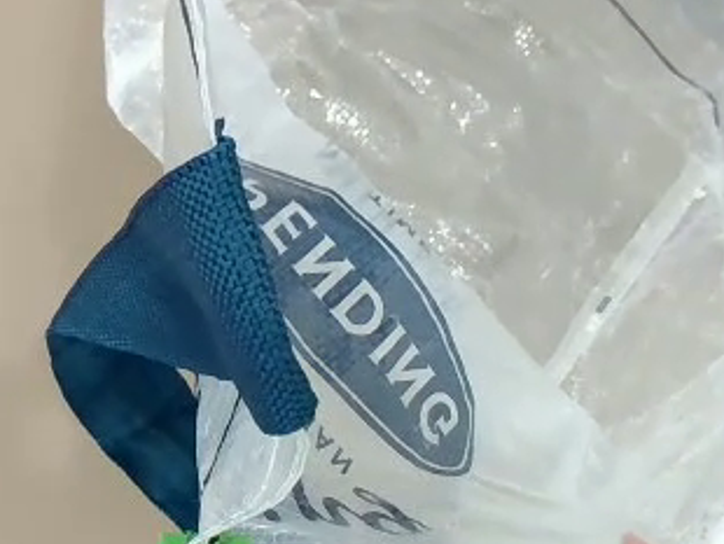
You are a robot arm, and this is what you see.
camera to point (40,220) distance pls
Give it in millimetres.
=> About 355 millimetres.
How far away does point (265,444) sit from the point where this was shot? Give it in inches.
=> About 5.3 inches.
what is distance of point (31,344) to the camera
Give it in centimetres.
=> About 35.2 centimetres.
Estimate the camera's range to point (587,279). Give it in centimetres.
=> About 38.3 centimetres.
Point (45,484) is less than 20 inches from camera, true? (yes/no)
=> Yes.
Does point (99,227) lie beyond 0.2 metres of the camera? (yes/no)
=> Yes.
